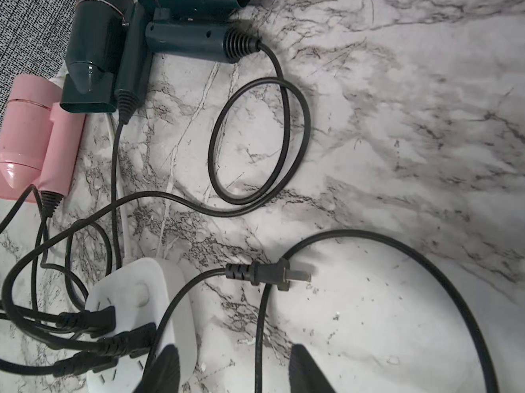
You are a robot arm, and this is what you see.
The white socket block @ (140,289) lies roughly 0.142 metres from the fingertips.
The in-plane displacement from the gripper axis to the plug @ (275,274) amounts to 0.026 metres right and 0.028 metres down.
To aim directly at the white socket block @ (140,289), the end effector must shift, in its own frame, down.
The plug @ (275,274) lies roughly 0.090 metres from the fingertips.
